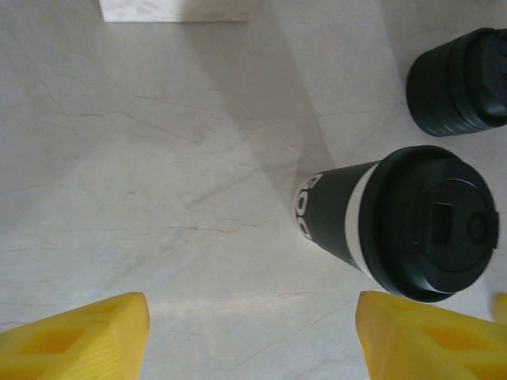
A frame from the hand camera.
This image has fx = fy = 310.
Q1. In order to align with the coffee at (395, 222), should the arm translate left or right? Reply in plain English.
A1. Going by the photo, right.

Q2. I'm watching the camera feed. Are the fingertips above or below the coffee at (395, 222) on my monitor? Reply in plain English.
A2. The fingertips appear below the coffee at (395, 222) in the image.

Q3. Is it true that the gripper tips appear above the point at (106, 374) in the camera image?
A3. Yes.

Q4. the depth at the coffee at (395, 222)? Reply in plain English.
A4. Maybe 15.5 cm.

